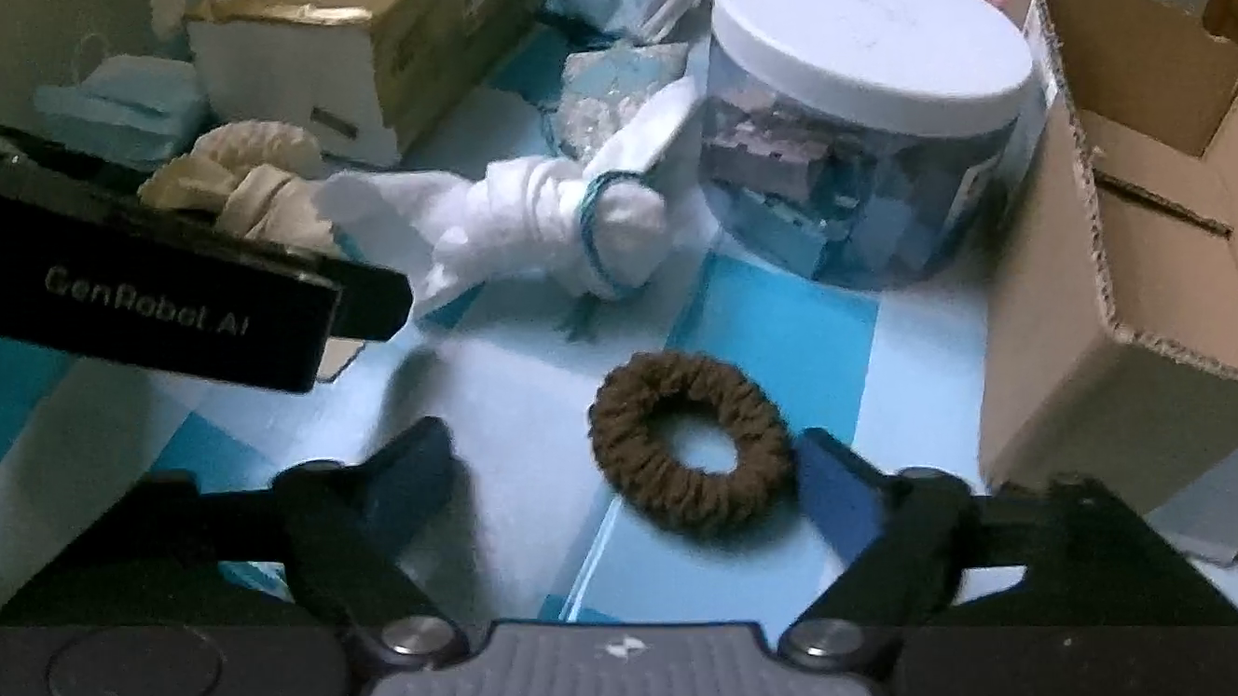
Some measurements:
Which way in the image should the brown hair scrunchie be dragged so it ends up nearer the white lid, right or left?
right
When the white lid is dragged toward the photo's centre, which side of it leads, right or left?
left
